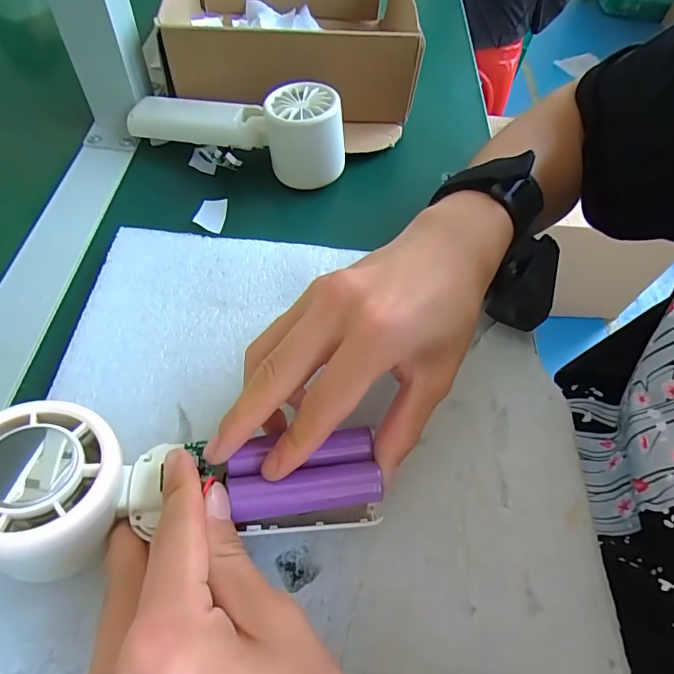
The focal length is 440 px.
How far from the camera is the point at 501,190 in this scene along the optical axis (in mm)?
237

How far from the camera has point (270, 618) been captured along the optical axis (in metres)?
0.141

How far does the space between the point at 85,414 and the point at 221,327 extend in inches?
3.84

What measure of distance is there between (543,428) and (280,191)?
0.252 metres

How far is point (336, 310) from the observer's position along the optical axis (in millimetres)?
173

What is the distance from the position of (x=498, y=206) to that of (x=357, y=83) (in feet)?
0.664

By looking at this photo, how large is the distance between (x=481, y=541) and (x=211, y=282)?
0.685 ft

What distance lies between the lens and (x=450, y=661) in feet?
0.599

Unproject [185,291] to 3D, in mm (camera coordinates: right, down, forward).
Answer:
(-94, -28, 274)

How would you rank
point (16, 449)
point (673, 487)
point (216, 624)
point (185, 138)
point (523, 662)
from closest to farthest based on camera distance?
1. point (216, 624)
2. point (16, 449)
3. point (523, 662)
4. point (673, 487)
5. point (185, 138)

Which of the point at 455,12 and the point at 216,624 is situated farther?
the point at 455,12

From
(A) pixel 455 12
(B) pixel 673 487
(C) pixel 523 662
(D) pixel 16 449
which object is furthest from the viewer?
(A) pixel 455 12

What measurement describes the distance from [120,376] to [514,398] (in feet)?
0.718

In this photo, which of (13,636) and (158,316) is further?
(158,316)

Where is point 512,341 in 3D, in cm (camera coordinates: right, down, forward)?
(10.8, 0.3, 27.2)

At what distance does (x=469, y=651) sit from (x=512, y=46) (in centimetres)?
138.5

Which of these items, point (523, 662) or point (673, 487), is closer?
point (523, 662)

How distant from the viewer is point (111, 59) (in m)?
0.324

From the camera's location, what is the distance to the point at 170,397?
23.7cm

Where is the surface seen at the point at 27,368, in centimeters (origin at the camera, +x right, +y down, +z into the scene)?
(-17.4, 1.8, 25.0)

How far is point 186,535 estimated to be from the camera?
0.149 metres

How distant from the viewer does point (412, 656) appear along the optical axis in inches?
7.25

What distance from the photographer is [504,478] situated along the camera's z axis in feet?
0.745
